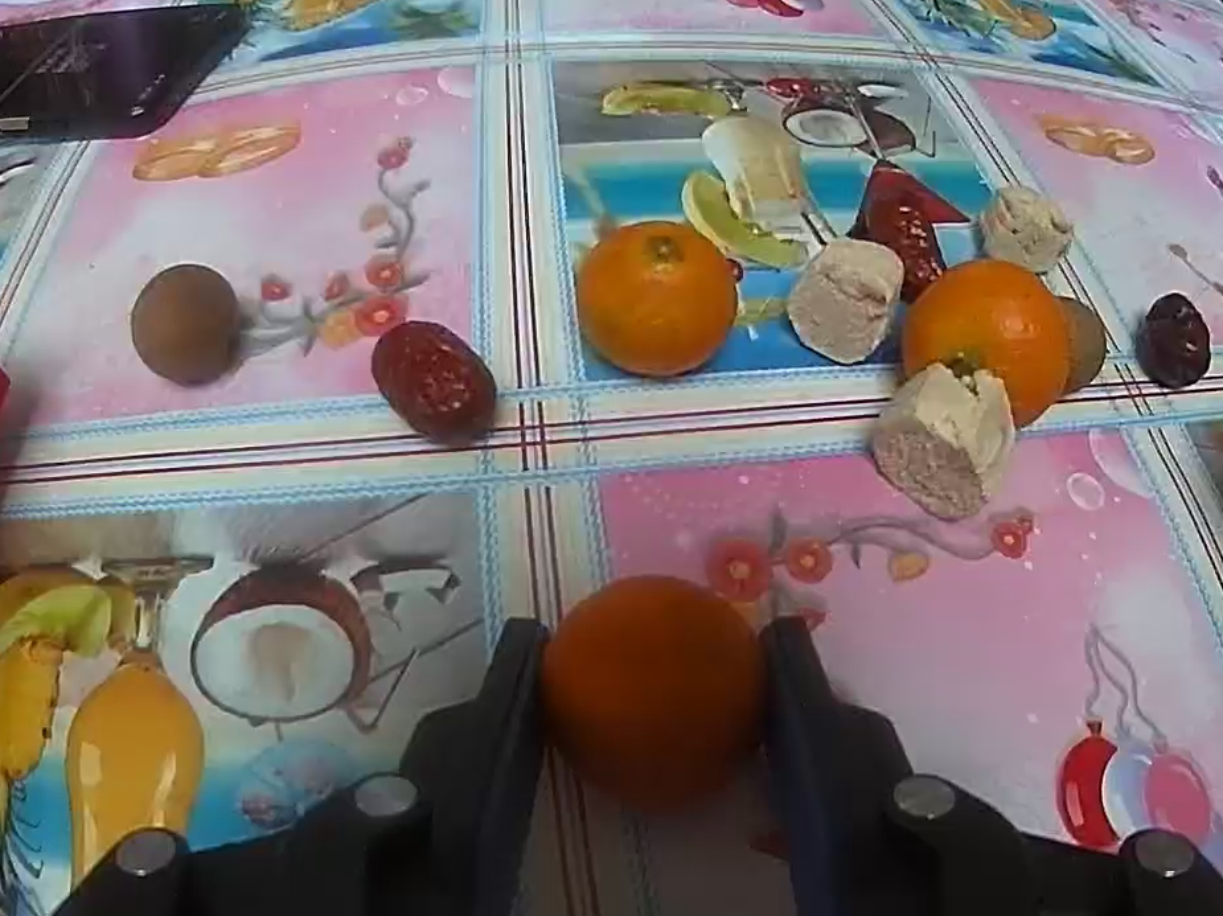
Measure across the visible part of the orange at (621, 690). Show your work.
True span: about 2.9 cm
Edge pixels: (542, 685), (762, 701)
Span in the image = sqrt((762 - 542)^2 + (701 - 685)^2) = 221 px
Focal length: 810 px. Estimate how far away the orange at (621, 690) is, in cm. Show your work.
Distance from the camera = focal length * true span / span in the image = 810 * 2.9 / 221 = 10.6 cm
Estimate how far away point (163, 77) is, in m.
0.213
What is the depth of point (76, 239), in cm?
18.1
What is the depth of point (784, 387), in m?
0.167
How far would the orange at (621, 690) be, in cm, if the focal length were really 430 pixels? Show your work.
Distance from the camera = focal length * true span / span in the image = 430 * 2.9 / 221 = 5.6 cm
